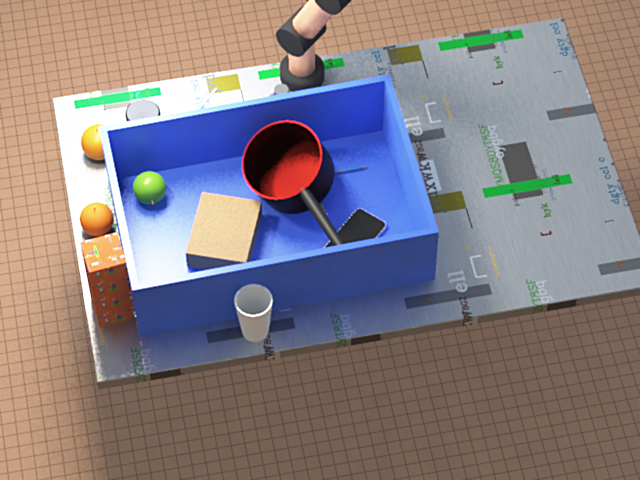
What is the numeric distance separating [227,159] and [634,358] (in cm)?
111.1

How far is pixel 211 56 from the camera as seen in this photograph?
5081mm

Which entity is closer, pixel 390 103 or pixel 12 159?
pixel 390 103

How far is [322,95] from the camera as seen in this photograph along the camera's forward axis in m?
4.03

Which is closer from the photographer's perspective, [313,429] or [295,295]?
[295,295]

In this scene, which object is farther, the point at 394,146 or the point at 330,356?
the point at 330,356

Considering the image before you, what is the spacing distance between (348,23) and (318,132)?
1.07m

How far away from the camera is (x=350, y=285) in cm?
390.9

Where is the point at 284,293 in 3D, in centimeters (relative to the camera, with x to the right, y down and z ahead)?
(-7.0, 10.5, 387.9)

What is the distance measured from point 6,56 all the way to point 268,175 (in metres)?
1.27

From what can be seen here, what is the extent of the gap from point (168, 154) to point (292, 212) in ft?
0.94

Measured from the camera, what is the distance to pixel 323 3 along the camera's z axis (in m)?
3.93

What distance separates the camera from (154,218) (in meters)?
4.05

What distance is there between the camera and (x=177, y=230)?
403.0 cm

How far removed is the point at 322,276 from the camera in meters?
3.86

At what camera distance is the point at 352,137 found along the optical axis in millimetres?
4161

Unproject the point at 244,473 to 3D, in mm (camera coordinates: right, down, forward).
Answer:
(-168, 520, 4407)
